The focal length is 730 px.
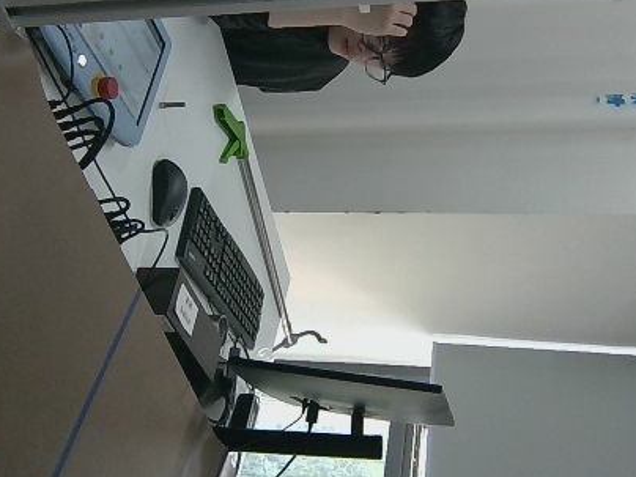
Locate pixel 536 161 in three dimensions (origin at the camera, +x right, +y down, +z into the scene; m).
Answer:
(0.742, -0.263, 2.492)

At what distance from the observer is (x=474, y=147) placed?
2574mm

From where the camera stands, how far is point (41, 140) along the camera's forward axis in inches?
26.75

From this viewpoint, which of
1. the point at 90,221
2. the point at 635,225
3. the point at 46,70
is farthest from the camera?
the point at 635,225

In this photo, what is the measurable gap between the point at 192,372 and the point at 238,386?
0.996 feet

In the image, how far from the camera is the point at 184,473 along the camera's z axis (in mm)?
1023

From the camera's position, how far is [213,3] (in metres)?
0.548

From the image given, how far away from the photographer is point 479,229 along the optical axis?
97.60 inches

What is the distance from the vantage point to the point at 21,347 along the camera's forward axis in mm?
659

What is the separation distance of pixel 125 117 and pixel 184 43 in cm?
30.2

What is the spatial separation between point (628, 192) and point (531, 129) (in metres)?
0.398

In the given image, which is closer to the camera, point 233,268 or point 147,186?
point 147,186

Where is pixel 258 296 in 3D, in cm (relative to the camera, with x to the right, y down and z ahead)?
(-13.0, 12.8, 160.5)

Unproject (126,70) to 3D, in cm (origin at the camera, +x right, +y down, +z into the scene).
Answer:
(-26.2, -23.1, 99.3)

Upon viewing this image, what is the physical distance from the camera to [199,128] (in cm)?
130.3

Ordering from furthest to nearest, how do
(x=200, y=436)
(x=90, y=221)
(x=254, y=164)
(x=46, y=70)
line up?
(x=254, y=164), (x=200, y=436), (x=46, y=70), (x=90, y=221)

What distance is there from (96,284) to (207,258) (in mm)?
527

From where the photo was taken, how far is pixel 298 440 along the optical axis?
4.219ft

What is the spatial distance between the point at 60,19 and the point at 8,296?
0.244 meters

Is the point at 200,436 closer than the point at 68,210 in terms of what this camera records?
No

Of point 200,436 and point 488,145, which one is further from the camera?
point 488,145

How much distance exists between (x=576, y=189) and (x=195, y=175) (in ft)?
5.051

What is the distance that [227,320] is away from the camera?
1363mm
